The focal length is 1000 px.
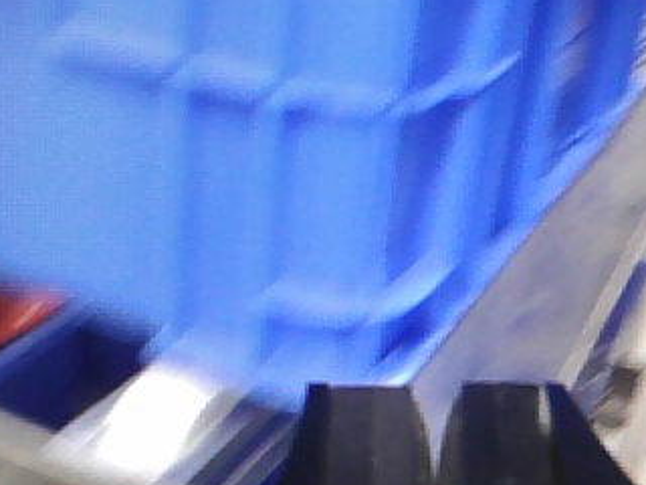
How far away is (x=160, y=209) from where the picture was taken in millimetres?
281

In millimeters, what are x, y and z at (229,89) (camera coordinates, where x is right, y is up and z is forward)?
(-24, 38, 253)

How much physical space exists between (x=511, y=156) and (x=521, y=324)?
6.8 centimetres

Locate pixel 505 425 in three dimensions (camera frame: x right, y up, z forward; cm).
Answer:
(1.9, -1.9, 10.2)

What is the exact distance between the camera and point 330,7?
236 mm

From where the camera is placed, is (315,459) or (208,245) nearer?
(315,459)

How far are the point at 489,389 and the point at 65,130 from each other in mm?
206

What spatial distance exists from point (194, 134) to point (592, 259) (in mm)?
148

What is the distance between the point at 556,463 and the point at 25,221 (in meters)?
0.242

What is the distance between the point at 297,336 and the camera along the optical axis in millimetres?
281

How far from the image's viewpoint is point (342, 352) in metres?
0.277

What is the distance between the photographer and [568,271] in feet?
1.071

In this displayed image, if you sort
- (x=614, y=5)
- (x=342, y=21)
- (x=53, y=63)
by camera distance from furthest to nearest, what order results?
(x=614, y=5), (x=53, y=63), (x=342, y=21)

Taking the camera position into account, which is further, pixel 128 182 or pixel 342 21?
pixel 128 182

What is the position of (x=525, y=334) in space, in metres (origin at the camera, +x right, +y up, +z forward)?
(0.059, -0.027, 0.289)

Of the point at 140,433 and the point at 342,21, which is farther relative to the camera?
the point at 140,433

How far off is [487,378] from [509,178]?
90 mm

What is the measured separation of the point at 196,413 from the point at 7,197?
0.088 m

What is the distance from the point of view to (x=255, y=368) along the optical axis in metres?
0.287

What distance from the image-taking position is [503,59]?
29.1 cm

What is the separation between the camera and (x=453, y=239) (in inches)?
11.76

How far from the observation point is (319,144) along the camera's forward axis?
0.255 metres

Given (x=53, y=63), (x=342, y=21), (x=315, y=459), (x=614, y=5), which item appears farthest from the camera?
(x=614, y=5)
